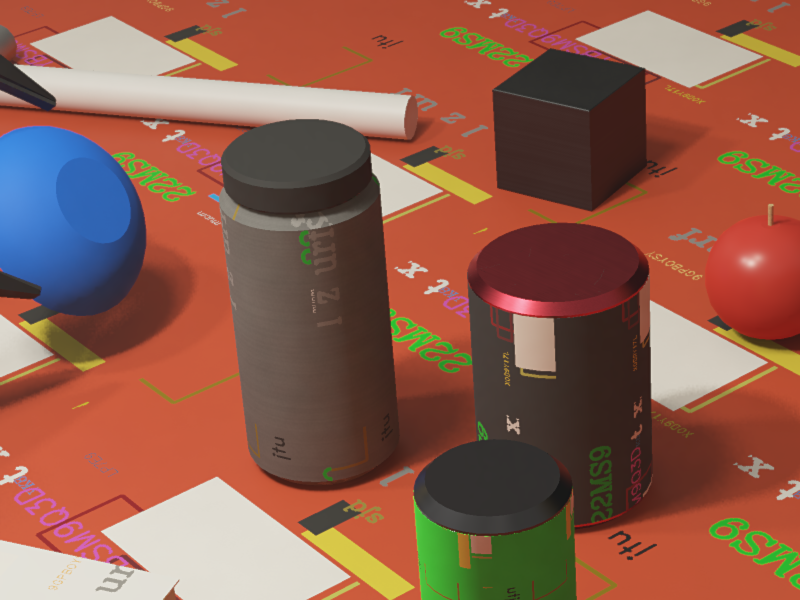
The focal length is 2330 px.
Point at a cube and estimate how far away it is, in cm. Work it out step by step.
Location: (570, 128)
Endpoints: (494, 131), (645, 128)
Size in the image = sqrt((645 - 494)**2 + (131 - 128)**2) = 151 px
Actual size ~ 8.2 cm
Depth = focal length * actual size / size in the image = 2330 * 8.2 / 151 = 126.5 cm
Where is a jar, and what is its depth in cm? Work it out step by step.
Location: (310, 300)
Endpoints: (291, 120), (331, 483)
Size in the image = sqrt((331 - 291)**2 + (483 - 120)**2) = 365 px
Actual size ~ 15.7 cm
Depth = focal length * actual size / size in the image = 2330 * 15.7 / 365 = 100.2 cm
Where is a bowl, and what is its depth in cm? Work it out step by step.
Location: (68, 220)
Endpoints: (73, 132), (73, 314)
Size in the image = 314 - 132 = 182 px
Actual size ~ 8.8 cm
Depth = focal length * actual size / size in the image = 2330 * 8.8 / 182 = 112.7 cm
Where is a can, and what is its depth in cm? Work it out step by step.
Location: (567, 357)
Endpoints: (473, 377), (650, 374)
Size in the image = sqrt((650 - 473)**2 + (377 - 374)**2) = 177 px
Actual size ~ 7.2 cm
Depth = focal length * actual size / size in the image = 2330 * 7.2 / 177 = 94.8 cm
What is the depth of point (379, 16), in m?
1.453
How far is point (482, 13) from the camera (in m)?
1.447
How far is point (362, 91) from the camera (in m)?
1.359
